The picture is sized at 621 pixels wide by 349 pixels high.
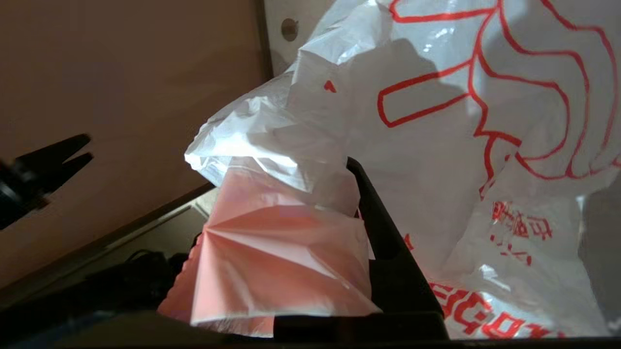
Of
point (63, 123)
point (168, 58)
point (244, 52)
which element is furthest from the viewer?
point (244, 52)

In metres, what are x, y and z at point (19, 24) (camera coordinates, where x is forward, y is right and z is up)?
(0.504, -0.461, 0.238)

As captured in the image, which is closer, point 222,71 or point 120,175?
point 120,175

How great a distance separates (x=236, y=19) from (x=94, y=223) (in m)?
0.603

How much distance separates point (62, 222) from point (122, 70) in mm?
328

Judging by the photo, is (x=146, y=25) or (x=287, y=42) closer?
(x=146, y=25)

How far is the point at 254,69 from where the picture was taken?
2.962 ft

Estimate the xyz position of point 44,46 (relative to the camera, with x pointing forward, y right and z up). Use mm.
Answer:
(531, -445, 216)

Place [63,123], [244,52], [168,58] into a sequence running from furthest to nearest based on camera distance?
[244,52], [168,58], [63,123]

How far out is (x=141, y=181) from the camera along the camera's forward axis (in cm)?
69.9

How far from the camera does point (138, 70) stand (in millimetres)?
655

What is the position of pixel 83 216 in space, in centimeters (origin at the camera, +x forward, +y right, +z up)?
(63.5, -45.7, -8.6)

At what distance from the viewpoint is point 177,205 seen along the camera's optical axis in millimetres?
781

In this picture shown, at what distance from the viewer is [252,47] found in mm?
886

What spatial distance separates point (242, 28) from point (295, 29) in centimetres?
14.5

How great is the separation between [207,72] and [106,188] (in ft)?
1.169

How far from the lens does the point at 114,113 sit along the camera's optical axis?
632 millimetres

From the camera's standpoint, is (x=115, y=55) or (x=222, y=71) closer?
(x=115, y=55)

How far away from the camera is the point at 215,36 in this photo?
0.790 m

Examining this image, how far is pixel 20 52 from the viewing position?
20.02 inches

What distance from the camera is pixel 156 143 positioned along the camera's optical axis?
0.710m

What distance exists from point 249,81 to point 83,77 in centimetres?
41.2

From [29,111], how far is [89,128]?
0.090 metres
